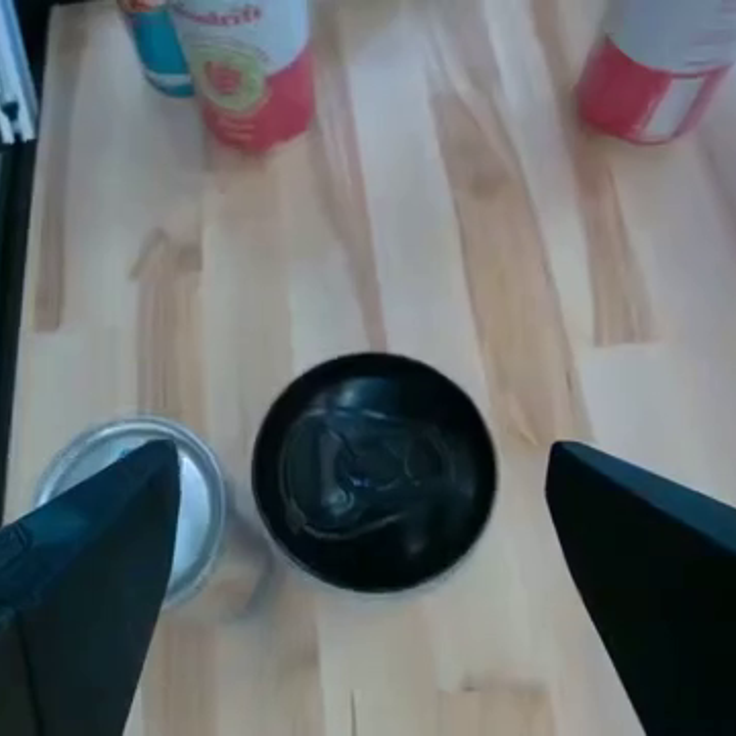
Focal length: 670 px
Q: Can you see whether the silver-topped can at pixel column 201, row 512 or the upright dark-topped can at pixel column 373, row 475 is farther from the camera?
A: the silver-topped can
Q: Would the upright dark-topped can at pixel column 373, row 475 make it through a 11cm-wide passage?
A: yes
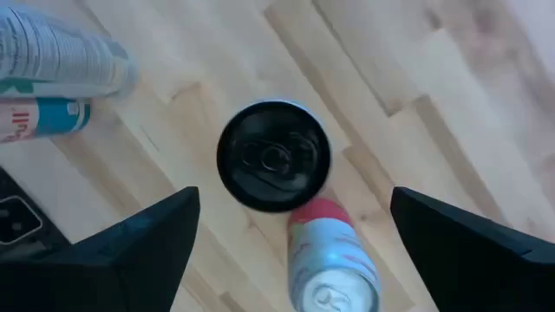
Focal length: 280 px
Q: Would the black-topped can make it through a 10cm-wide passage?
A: yes
